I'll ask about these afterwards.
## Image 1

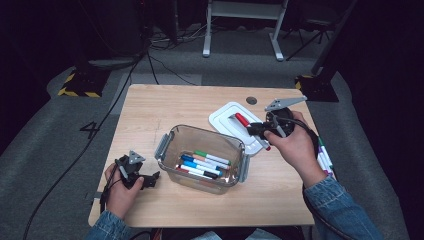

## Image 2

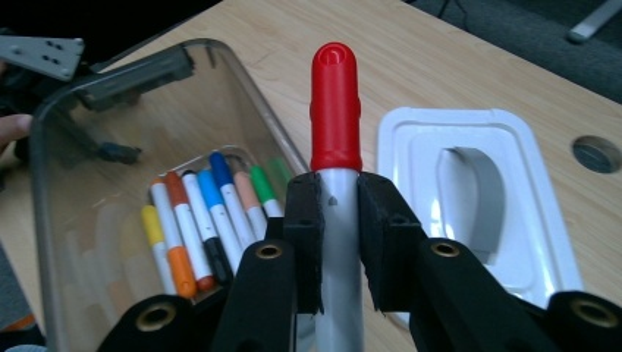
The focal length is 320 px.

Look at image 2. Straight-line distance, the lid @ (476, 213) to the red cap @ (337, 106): 22 cm.
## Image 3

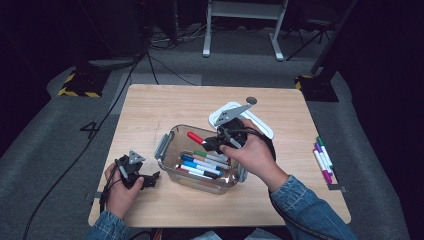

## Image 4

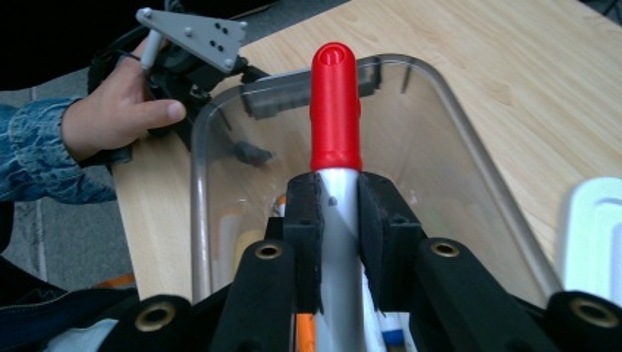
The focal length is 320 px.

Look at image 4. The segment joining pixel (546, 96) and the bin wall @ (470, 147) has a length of 24 cm.
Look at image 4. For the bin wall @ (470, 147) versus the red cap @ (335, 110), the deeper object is the bin wall.
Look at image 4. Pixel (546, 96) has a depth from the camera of 34 cm.
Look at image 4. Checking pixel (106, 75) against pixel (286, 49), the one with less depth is pixel (106, 75).
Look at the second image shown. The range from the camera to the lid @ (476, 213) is 27 cm.
